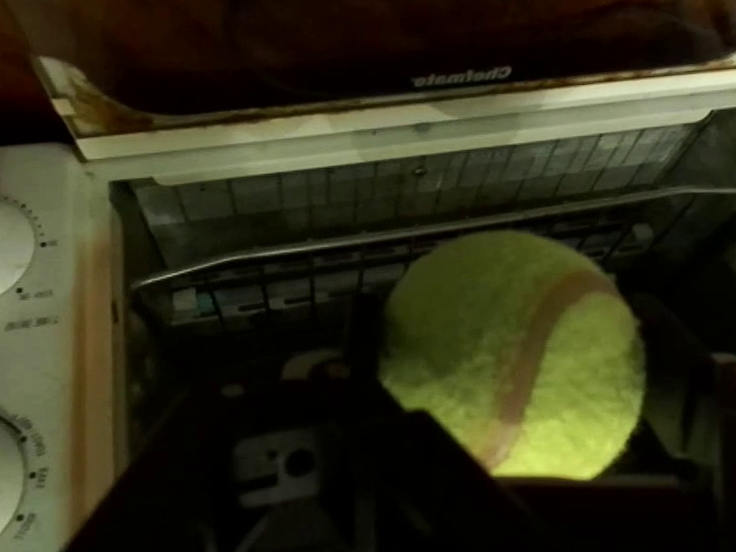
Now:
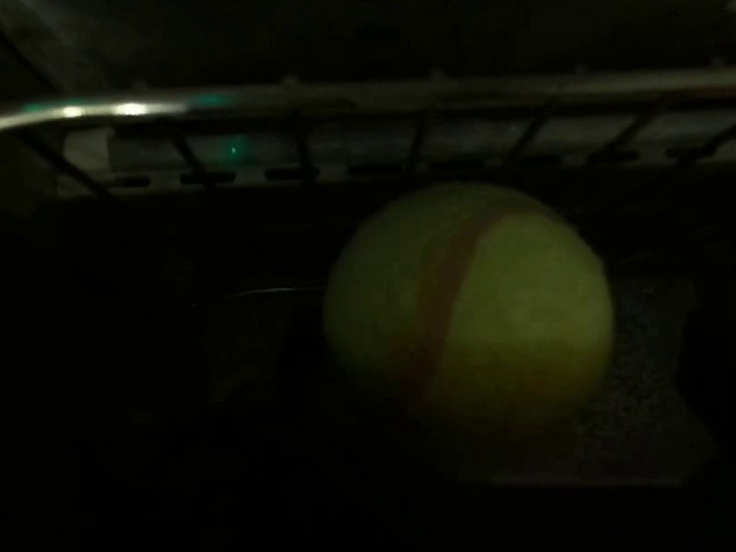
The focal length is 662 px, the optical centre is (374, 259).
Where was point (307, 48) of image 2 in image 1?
[302, 233]
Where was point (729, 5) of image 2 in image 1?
[509, 192]
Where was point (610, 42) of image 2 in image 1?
[458, 214]
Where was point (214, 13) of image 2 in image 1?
[257, 221]
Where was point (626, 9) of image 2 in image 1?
[459, 198]
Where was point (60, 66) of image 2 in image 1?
[173, 256]
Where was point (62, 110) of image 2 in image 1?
[226, 258]
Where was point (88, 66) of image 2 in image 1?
[188, 254]
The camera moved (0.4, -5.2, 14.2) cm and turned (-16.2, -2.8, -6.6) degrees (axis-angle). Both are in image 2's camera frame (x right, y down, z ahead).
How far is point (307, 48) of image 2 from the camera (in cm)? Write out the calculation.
Same point in image 1: (302, 233)
Lens distortion: small
Without the rotation = (302, 233) rotated by (16.2, 2.8, 6.6) degrees = (347, 32)
Shift in x = 347 − 307 = 40 px
Pixels from centre = 347 − 374 = -27 px
Depth = (focal length × move right − pixels from centre × move ahead) ÷ shift = (662 × 0.4 − (-27) × 14.2) ÷ 40 = (264.8 − (-383.4)) ÷ 40 = 648.2 ÷ 40 = 16.2 cm
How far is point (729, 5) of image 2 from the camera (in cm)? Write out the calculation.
Same point in image 1: (509, 192)
Lens distortion: small
Without the rotation = (509, 192) rotated by (16.2, 2.8, 6.6) degrees = (573, 10)
Shift in x = 573 − 729 = -156 px
Pixels from centre = 573 − 374 = 199 px
Depth = (focal length × move right − pixels from centre × move ahead) ÷ shift = (662 × 0.4 − 199 × 14.2) ÷ (-156) = (264.8 − 2825.8) ÷ (-156) = -2561 ÷ (-156) = 16.4 cm
